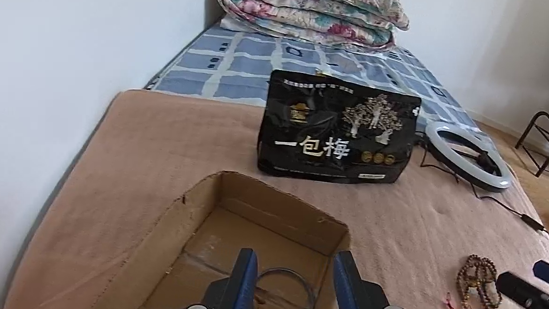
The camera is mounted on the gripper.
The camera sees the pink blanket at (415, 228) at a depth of 406 millimeters.
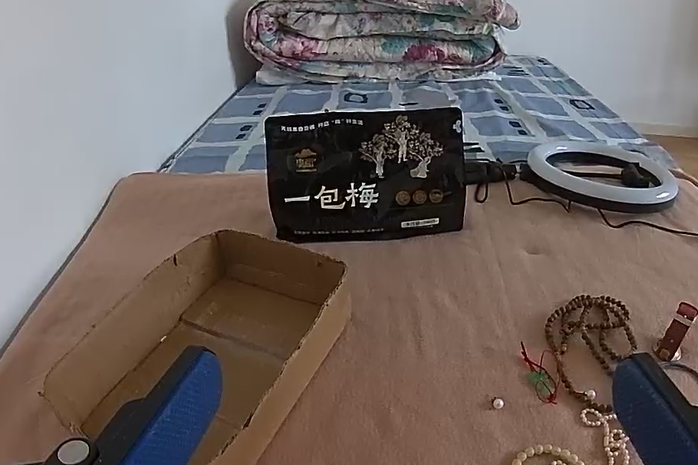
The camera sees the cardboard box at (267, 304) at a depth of 454 millimeters.
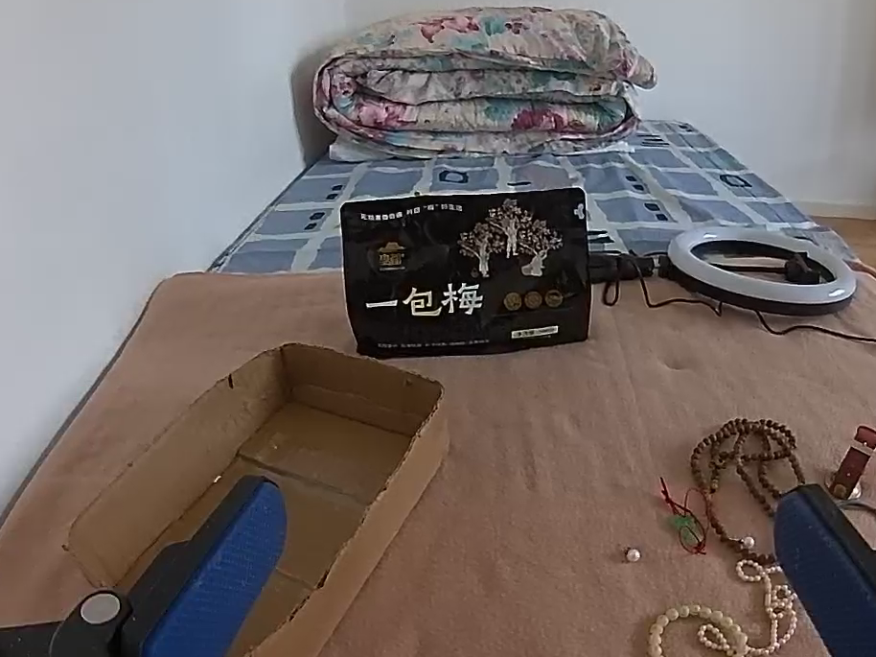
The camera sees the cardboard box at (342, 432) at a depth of 458 millimeters.
